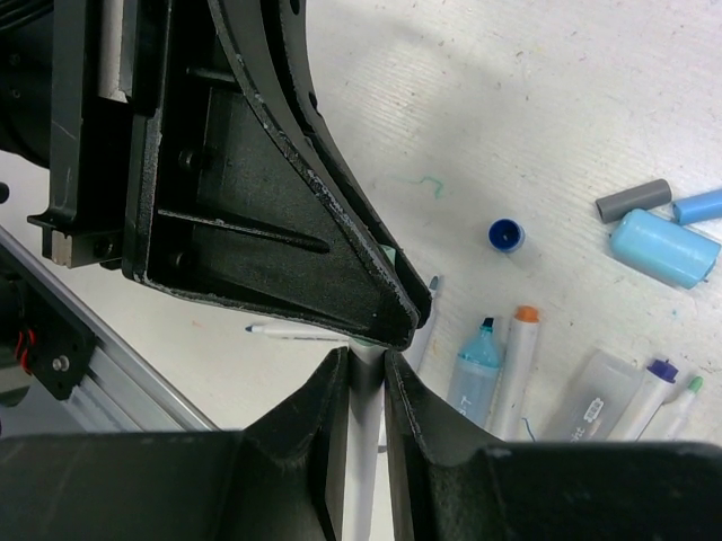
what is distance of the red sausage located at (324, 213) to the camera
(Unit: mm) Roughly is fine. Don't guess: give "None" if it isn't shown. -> None
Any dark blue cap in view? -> Yes
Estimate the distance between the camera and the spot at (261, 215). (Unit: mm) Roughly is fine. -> About 126mm
